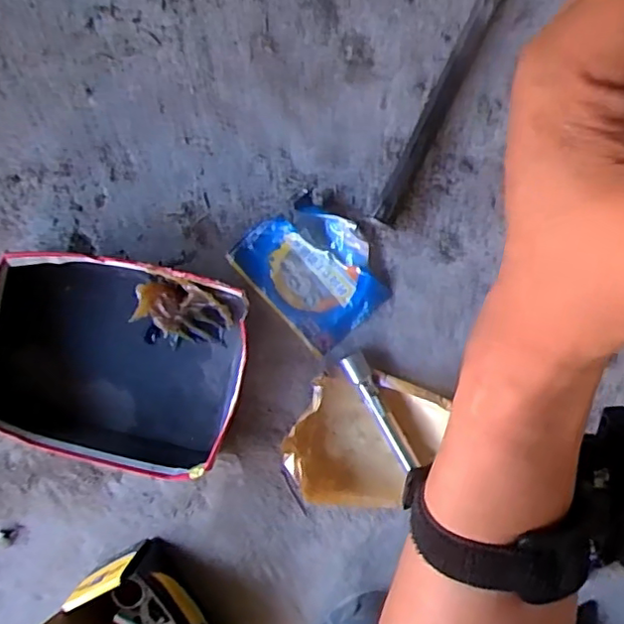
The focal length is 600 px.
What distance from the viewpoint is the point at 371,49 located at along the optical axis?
0.484 m

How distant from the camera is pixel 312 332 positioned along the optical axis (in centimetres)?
51.6

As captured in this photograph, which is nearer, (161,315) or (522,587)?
(522,587)

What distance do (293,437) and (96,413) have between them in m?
0.178

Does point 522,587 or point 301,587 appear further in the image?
point 301,587

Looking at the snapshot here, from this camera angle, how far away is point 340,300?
1.666 feet

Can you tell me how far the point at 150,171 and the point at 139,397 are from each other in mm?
199

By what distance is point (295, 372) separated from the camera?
521 millimetres

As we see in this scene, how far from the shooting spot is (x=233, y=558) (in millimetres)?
552

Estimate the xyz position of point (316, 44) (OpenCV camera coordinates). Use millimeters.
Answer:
(4, -217, 487)

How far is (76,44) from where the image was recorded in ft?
1.644

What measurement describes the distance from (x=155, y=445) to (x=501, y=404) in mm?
409

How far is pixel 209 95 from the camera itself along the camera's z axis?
50.0cm

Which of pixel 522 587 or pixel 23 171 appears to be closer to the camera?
pixel 522 587

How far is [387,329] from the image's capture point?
514 millimetres

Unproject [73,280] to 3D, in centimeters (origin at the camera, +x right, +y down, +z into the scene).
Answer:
(-20.6, -2.7, 51.7)

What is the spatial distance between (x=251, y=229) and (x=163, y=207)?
82mm

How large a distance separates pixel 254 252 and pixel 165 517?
0.259 metres

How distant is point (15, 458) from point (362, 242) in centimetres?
37.4

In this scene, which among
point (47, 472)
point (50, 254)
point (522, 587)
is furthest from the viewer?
point (47, 472)

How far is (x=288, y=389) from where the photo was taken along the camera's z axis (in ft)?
1.715

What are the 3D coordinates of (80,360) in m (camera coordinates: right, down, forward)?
(-0.205, 0.043, 0.528)

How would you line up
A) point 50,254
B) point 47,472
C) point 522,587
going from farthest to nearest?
1. point 47,472
2. point 50,254
3. point 522,587
